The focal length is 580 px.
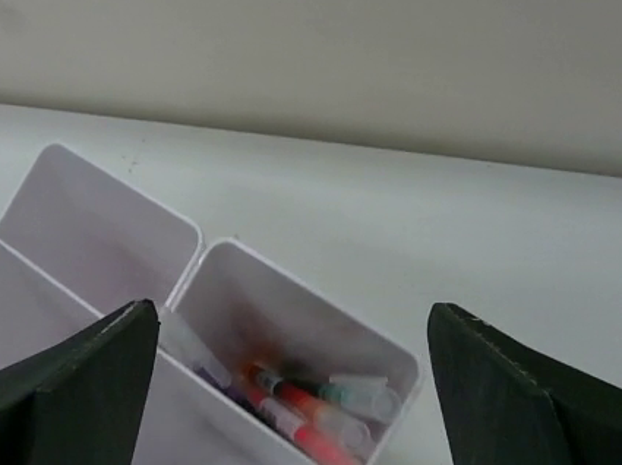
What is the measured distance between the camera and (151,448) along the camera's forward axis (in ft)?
0.868

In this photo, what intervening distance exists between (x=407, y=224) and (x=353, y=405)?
0.638 feet

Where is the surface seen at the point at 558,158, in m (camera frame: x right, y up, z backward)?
(0.174, 0.052, -0.411)

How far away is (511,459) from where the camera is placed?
93 mm

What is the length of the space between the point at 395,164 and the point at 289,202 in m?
0.085

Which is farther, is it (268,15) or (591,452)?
(268,15)

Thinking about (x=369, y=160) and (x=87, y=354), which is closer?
(x=87, y=354)

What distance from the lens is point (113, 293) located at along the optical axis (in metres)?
0.283

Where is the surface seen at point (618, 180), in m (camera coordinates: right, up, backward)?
(0.218, 0.037, -0.416)

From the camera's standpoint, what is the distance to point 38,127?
18.08 inches

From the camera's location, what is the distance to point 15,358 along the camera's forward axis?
27.0 centimetres

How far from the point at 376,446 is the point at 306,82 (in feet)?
0.848

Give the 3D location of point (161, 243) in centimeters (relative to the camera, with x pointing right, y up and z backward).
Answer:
(-6.7, -0.5, -25.7)

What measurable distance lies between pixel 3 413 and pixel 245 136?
385mm

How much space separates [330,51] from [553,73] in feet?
0.444

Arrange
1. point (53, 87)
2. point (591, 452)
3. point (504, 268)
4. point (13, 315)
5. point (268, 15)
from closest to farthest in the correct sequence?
point (591, 452) < point (13, 315) < point (268, 15) < point (504, 268) < point (53, 87)

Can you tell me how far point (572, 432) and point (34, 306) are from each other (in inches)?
10.28

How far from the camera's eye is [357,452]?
210 millimetres

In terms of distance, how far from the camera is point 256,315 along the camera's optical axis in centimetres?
25.8

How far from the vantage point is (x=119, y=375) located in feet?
0.394

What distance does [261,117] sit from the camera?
430mm

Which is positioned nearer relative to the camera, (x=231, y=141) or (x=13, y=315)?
(x=13, y=315)

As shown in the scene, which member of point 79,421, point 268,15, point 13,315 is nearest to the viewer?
point 79,421
